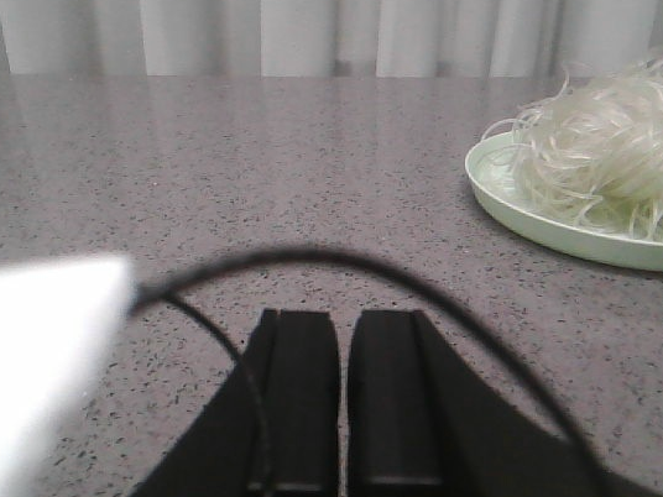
Between the spot at pixel x=322, y=233 and the spot at pixel x=147, y=310, the one lying at greater depth is the spot at pixel x=322, y=233.
Between the spot at pixel x=78, y=139 and the spot at pixel x=239, y=205, the greater distance from the camera belongs to the spot at pixel x=78, y=139.
Between the spot at pixel x=210, y=148 and the spot at pixel x=48, y=184, the lens is nearest to the spot at pixel x=48, y=184.
The z-distance from the camera to the spot at pixel x=572, y=35 is 0.69m.
